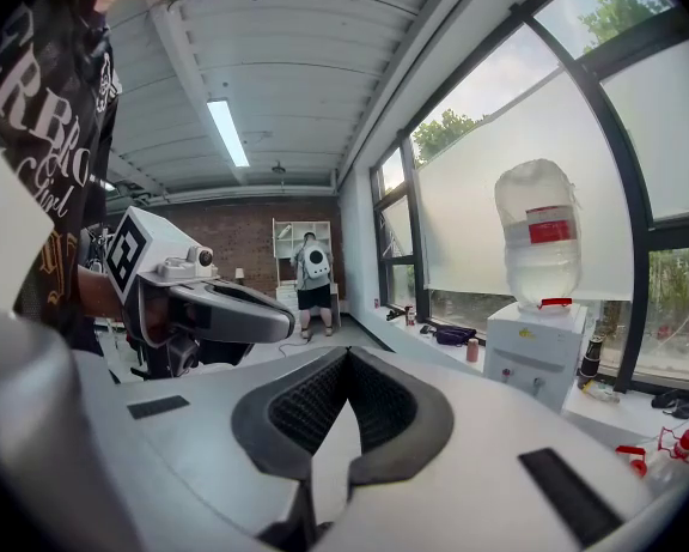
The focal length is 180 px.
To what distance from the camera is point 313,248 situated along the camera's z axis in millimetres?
2380

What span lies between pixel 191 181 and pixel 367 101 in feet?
11.154

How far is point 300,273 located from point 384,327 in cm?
136.1

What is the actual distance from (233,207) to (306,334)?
2.680m

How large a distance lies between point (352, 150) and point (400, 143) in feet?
2.546

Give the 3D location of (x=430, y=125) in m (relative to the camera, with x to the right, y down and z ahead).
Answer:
(0.861, -1.500, 1.358)

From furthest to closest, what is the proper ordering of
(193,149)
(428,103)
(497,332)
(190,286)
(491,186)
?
(193,149) > (428,103) > (491,186) > (497,332) > (190,286)

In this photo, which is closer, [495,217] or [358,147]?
[495,217]

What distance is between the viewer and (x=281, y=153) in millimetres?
2399

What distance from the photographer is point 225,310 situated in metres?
0.124

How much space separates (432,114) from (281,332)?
7.207ft

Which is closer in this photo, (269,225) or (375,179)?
(375,179)

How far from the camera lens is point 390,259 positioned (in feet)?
7.988

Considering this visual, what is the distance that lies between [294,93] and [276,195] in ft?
6.576

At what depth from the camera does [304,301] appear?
266.8 cm

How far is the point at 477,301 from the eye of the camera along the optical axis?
1229 mm

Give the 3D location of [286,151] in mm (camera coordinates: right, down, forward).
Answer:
(-908, -1895, 2349)

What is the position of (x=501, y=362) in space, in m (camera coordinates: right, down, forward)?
(0.519, 0.300, 0.464)

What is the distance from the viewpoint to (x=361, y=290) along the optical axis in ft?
9.152

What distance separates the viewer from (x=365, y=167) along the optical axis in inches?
101.20

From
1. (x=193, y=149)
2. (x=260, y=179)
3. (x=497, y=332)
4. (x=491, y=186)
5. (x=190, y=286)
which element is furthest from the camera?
(x=260, y=179)

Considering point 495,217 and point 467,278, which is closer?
point 495,217

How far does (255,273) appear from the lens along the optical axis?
127.22 inches
